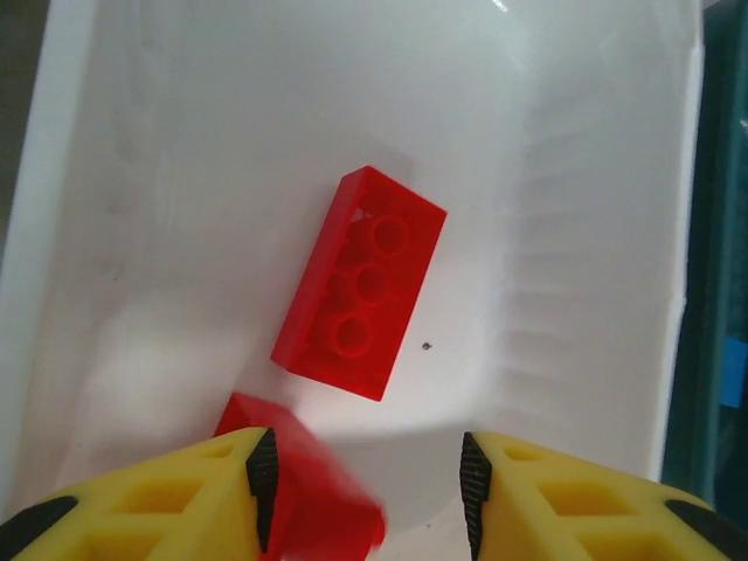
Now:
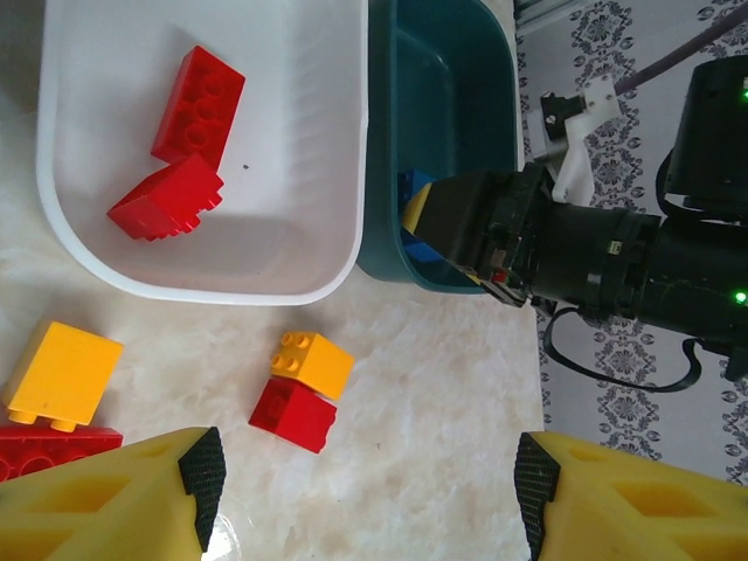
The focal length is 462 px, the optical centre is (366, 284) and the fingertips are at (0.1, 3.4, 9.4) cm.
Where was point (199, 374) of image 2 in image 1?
out of view
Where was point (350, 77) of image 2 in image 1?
[647, 209]
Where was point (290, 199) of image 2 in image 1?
[492, 392]
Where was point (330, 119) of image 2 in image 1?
[592, 277]
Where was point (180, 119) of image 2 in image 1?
[327, 307]
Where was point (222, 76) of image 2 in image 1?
[407, 216]
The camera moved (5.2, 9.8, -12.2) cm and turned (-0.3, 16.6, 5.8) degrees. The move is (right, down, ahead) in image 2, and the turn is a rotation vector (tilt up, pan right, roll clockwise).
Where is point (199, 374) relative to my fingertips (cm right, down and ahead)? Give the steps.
In image 1: out of view, so can't triangulate
Depth ≈ 27.2 cm
Right of the camera = (x − centre x) × depth ÷ focal length = (199 − 366) × 27.2 ÷ 462 = -9.8 cm
Down from the camera = (y − centre y) × depth ÷ focal length = (374 − 284) × 27.2 ÷ 462 = 5.3 cm
Offset = (right, down, depth) − fingertips = (-9.8, 5.3, 27.2) − (0.1, 3.4, 9.4) = (-9.9, 1.9, 17.8) cm
Would closing now pinch that exact spot? no
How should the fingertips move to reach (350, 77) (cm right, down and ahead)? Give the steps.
In image 1: (647, 209)
Lens distortion: small
With the camera's turn undone = (647, 209) rotated by (0.3, -16.6, -5.8) degrees = (480, 197)
Shift in x = 480 − 350 = 130 px
Pixels from centre = 480 − 366 = 114 px
Depth = (focal length × move right − pixels from centre × move ahead) ÷ shift = (462 × 5.2 − 114 × (-12.2)) ÷ 130 = (2402.4 − (-1390.8)) ÷ 130 = 3793.2 ÷ 130 = 29.2 cm
Right of the camera = (x − centre x) × depth ÷ focal length = (350 − 366) × 29.2 ÷ 462 = -1.0 cm
Down from the camera = (y − centre y) × depth ÷ focal length = (77 − 284) × 29.2 ÷ 462 = -13.1 cm
Offset = (right, down, depth) − fingertips = (-1.0, -13.1, 29.2) − (0.1, 3.4, 9.4) = (-1.1, -16.5, 19.8) cm
Would closing now pinch that exact spot? no
